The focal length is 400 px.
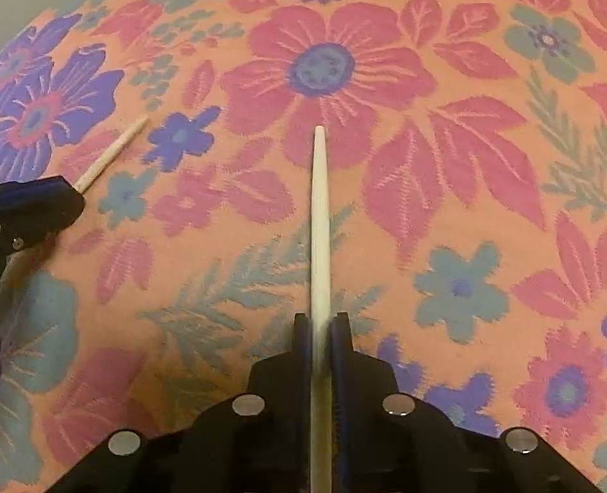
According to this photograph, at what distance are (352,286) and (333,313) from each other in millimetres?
11

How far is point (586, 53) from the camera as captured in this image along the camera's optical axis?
0.167 metres

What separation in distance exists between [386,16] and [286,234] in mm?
137

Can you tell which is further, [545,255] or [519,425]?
[545,255]

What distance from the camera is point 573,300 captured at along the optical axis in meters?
0.122

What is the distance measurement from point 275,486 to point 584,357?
4.59 inches

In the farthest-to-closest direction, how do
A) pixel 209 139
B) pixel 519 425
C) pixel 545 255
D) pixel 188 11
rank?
pixel 188 11
pixel 209 139
pixel 545 255
pixel 519 425

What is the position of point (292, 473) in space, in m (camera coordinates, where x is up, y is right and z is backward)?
(-0.044, -0.003, -0.067)

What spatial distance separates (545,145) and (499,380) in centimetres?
10.3

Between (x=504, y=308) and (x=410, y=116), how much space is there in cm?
8.8

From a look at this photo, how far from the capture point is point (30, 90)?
0.668 feet

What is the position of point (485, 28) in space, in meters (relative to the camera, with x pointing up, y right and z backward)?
(0.120, 0.099, -0.178)

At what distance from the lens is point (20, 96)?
204 mm

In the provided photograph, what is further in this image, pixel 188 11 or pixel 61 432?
pixel 188 11

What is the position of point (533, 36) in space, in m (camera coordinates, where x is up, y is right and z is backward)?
(0.119, 0.129, -0.174)

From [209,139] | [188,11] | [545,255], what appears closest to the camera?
[545,255]

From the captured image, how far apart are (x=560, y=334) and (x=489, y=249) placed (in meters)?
0.042

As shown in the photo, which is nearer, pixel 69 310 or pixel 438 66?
pixel 69 310

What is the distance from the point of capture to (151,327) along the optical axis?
0.137 meters

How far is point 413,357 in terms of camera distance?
12.4 centimetres

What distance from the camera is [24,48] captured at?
0.229 meters

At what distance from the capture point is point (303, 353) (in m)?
0.103

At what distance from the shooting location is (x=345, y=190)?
0.489ft
